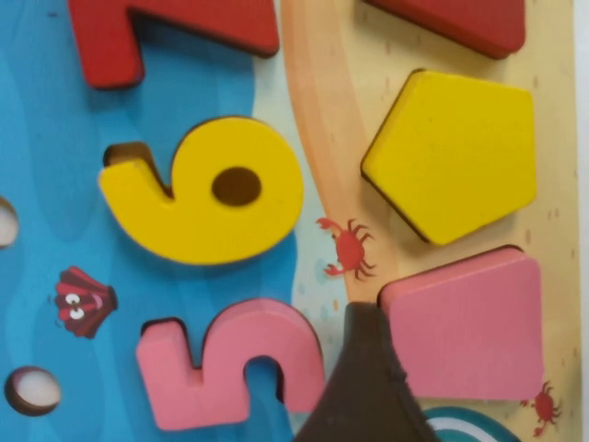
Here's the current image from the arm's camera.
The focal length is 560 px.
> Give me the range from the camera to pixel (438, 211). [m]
It's about 0.12 metres away.
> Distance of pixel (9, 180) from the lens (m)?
0.12 metres.
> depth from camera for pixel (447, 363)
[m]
0.12 metres from the camera.
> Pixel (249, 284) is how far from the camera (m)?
Looks like 0.12 metres.
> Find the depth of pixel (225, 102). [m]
It's roughly 0.11 metres from the lens.
